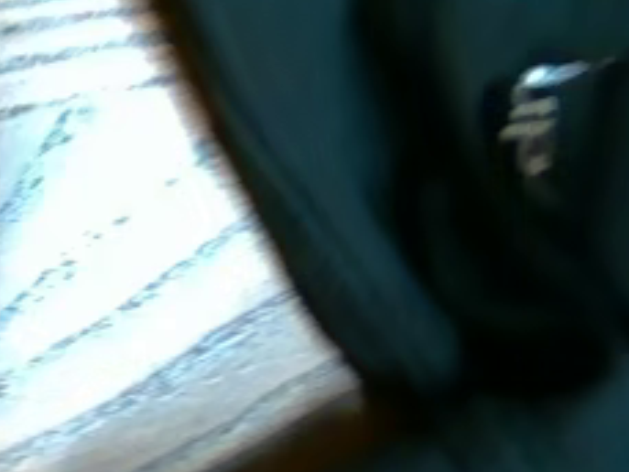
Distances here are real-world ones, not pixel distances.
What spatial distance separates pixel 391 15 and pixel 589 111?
0.038 meters

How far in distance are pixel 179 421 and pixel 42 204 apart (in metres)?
0.040

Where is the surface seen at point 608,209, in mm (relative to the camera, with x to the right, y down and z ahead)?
(35, -3, 118)

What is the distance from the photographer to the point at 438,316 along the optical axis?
0.149 metres

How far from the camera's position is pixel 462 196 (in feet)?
0.475

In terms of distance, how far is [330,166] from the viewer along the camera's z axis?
145 mm

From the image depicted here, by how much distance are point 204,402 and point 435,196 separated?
0.160 feet

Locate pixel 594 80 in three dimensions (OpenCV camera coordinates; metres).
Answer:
(0.034, -0.019, 0.122)

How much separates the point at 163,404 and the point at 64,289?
24 mm

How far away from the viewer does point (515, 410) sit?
149mm

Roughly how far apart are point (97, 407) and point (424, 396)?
2.12 inches

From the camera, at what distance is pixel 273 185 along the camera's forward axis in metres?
0.143

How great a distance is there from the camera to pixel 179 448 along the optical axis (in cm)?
13.9

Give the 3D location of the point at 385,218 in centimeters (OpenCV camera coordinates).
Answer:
(1.1, -0.3, 14.7)

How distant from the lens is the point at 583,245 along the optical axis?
0.400 ft

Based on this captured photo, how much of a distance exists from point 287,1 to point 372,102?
21 mm

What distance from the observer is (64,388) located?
0.433ft

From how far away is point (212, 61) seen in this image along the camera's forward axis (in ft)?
0.455
